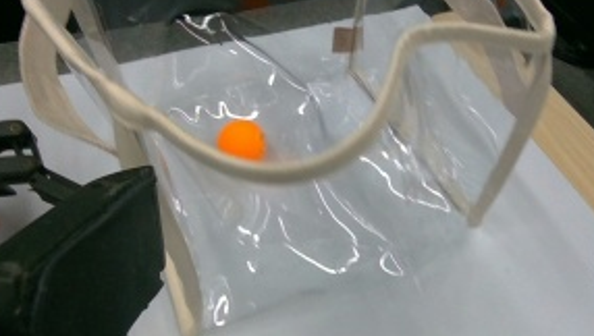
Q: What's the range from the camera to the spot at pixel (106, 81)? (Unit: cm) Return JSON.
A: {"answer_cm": 14.9}
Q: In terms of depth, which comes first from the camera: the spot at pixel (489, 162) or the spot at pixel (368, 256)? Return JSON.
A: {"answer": "spot at pixel (368, 256)"}
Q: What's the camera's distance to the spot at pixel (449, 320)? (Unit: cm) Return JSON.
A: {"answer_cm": 31.7}
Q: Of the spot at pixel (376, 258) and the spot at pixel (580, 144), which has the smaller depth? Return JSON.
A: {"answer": "spot at pixel (376, 258)"}
